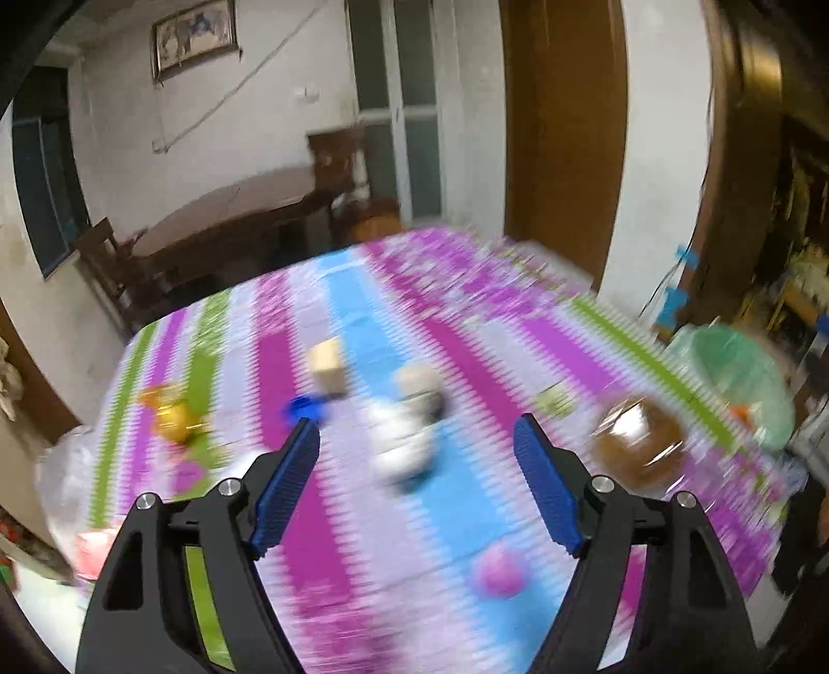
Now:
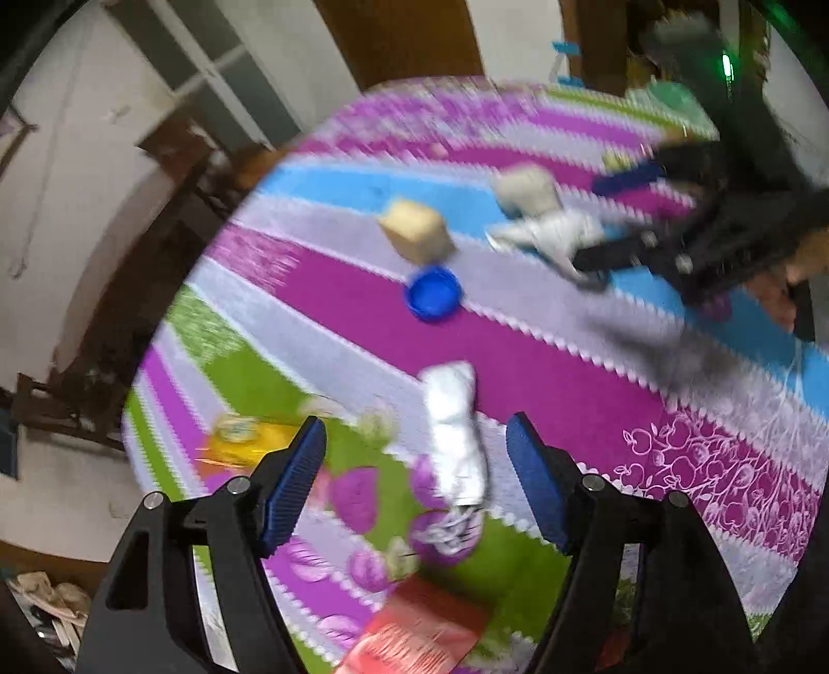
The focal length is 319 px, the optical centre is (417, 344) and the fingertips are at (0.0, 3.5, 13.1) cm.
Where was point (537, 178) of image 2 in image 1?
[420, 382]
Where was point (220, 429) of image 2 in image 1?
[163, 389]
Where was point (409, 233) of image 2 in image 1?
[318, 366]
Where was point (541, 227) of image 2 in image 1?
[390, 421]
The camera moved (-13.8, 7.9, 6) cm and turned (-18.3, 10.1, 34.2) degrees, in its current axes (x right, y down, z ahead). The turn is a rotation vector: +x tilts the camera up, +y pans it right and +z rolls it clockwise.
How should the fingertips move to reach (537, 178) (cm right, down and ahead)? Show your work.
Same point in image 1: (420, 382)
Lens distortion: too large to triangulate
Depth ≈ 20.1 cm
Right of the camera ≈ 8.9 cm
Down from the camera ≈ -12.3 cm
Offset = (right, down, depth) - fingertips = (8.9, -12.3, 20.1) - (0.0, 3.5, 13.1) = (8.9, -15.8, 7.0) cm
Would closing now pinch that exact spot? no
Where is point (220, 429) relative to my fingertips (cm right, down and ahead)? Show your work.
Same point in image 1: (163, 389)
Lens distortion: too large to triangulate
Depth ≈ 20.3 cm
Right of the camera ≈ -15.0 cm
Down from the camera ≈ 6.5 cm
Offset = (right, down, depth) - fingertips = (-15.0, 6.5, 20.3) - (0.0, 3.5, 13.1) = (-15.0, 3.0, 7.2) cm
Would closing now pinch that exact spot? no
